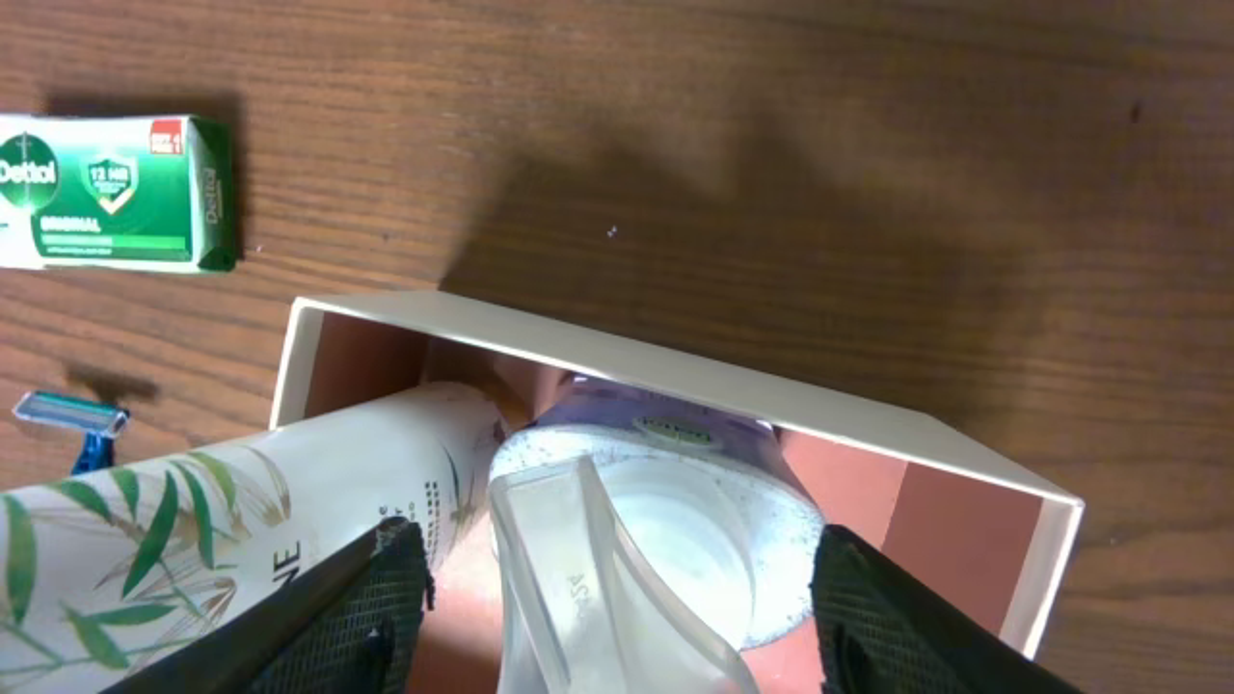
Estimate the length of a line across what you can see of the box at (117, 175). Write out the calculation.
True span ≈ 5.3 cm
Edge pixels: (117, 118), (117, 266)
Apparent span = 266 − 118 = 148 px
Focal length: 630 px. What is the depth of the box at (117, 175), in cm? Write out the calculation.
Distance from the camera = focal length × true span ÷ apparent span = 630 × 5.3 ÷ 148 = 22.6 cm
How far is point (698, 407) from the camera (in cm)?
16.2
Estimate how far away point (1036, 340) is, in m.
0.221
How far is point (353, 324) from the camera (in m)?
0.176
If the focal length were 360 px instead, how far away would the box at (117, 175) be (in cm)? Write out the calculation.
Distance from the camera = focal length × true span ÷ apparent span = 360 × 5.3 ÷ 148 = 12.9 cm
